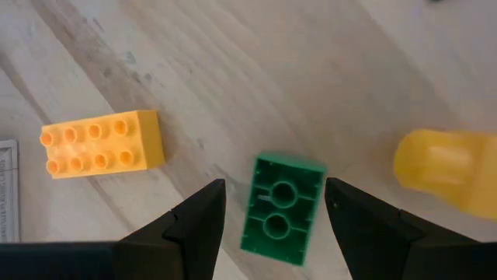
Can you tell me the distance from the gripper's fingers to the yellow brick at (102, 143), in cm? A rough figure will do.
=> about 9 centimeters
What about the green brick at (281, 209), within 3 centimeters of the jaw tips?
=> yep
